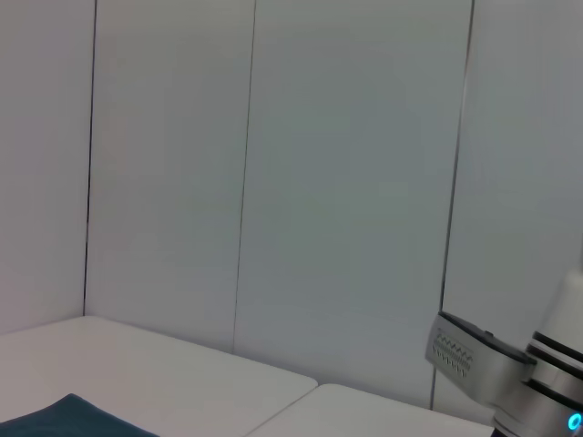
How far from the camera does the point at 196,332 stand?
43.73 inches

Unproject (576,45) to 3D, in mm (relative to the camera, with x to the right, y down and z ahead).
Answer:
(397, -242, 764)

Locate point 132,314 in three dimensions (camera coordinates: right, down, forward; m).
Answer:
(-0.326, 0.198, 1.188)

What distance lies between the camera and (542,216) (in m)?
0.796

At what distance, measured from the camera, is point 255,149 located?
1.022m

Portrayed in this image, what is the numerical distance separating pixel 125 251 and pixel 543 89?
0.848 m

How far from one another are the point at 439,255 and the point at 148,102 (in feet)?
2.152

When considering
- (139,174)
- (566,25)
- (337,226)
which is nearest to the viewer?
(566,25)

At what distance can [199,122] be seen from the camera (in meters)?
1.080

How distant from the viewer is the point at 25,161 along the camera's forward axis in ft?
3.536

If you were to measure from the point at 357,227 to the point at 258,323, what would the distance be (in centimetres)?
27.3

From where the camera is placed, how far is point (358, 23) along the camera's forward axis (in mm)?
914

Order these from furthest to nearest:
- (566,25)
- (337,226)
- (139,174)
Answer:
(139,174), (337,226), (566,25)

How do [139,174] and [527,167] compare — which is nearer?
[527,167]

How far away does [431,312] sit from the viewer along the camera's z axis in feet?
2.892

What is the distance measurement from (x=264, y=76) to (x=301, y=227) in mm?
280

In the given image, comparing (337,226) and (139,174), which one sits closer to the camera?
(337,226)

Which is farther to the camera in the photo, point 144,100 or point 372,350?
point 144,100

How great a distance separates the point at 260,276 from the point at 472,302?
1.238 ft

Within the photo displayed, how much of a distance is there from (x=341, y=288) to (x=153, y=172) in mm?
464

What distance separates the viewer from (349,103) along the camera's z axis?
92.9 centimetres

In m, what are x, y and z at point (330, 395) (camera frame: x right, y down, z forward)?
(0.072, 0.281, 0.902)

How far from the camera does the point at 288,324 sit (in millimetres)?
1010
